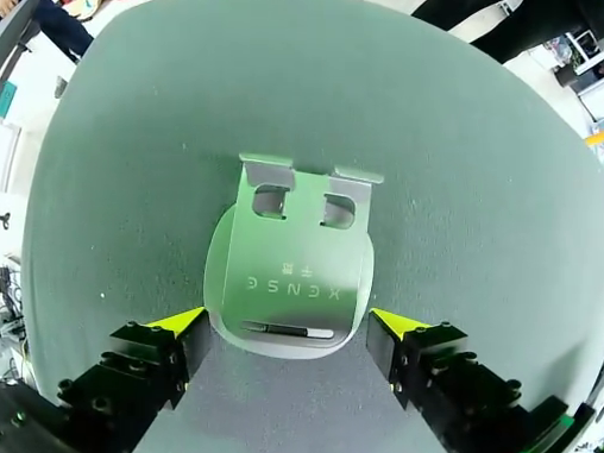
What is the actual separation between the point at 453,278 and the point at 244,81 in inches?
6.74

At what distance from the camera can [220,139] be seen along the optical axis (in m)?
0.122

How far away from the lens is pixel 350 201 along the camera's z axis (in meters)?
0.111

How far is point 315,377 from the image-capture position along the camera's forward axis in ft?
0.394

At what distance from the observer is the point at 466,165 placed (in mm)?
137

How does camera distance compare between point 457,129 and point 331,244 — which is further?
point 457,129

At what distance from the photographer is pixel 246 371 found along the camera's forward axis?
0.383 ft

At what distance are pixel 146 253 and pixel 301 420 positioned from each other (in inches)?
5.15

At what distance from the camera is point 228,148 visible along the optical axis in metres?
0.122

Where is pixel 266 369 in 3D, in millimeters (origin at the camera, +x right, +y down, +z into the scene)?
(-18, 76, 118)

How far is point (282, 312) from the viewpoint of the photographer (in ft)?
0.334

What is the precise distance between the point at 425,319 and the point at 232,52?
20.0cm

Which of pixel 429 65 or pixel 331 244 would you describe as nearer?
pixel 331 244

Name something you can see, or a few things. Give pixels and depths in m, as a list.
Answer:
- metal phone stand (289, 264): 0.104 m

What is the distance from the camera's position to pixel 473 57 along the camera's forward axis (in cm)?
14.8

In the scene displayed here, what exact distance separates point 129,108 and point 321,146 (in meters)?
0.123

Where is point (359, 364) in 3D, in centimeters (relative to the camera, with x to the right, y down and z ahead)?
(3.3, 7.7, 12.3)
